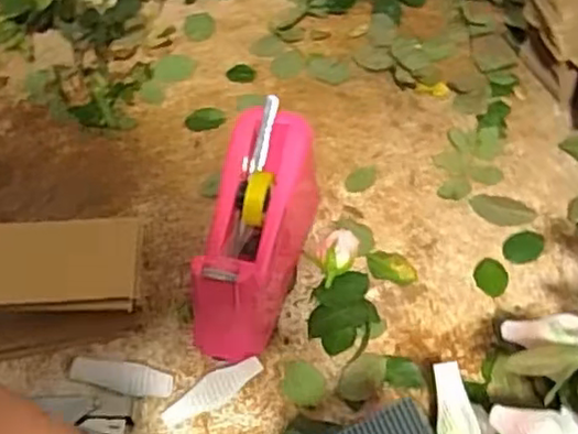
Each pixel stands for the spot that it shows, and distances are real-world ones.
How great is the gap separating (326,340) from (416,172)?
21.1 centimetres

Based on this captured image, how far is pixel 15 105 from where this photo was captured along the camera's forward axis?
808 millimetres

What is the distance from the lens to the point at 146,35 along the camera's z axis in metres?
0.836

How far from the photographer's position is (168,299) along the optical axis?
25.78 inches

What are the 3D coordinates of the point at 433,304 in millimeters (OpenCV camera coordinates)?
(129, 78, 652)

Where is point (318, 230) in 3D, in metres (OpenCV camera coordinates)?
(0.028, 0.013, 0.694)

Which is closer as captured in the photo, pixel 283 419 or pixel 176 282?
pixel 283 419

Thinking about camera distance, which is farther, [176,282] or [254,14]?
[254,14]

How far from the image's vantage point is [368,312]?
64.3 centimetres

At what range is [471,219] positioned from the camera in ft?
2.307

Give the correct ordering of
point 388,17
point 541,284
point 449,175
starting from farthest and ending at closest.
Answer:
point 388,17, point 449,175, point 541,284

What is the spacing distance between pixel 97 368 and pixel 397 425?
1.030ft

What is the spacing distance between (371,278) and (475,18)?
0.377 m

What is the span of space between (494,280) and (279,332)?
0.661 feet

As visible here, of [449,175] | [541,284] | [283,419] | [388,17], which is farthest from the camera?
[388,17]

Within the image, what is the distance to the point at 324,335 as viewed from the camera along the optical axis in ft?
2.073

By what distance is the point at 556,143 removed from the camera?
0.756m

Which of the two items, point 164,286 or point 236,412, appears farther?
point 164,286

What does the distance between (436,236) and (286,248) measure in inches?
5.78

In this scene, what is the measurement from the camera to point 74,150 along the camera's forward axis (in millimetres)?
771

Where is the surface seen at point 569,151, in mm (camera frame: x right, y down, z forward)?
(289, -68, 748)

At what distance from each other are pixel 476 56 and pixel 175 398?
19.81 inches

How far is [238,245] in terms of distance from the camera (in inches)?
24.73
